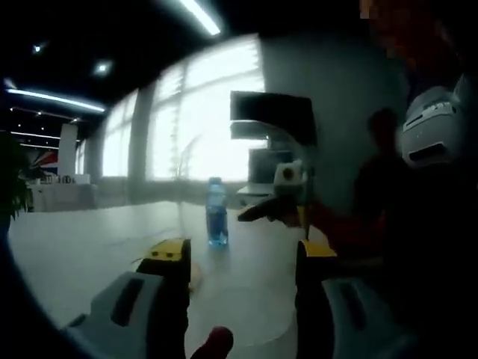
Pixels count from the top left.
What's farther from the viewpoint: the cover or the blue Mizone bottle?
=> the blue Mizone bottle
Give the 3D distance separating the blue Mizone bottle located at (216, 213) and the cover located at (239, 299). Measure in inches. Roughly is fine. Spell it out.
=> ten inches
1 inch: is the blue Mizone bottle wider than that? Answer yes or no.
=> yes
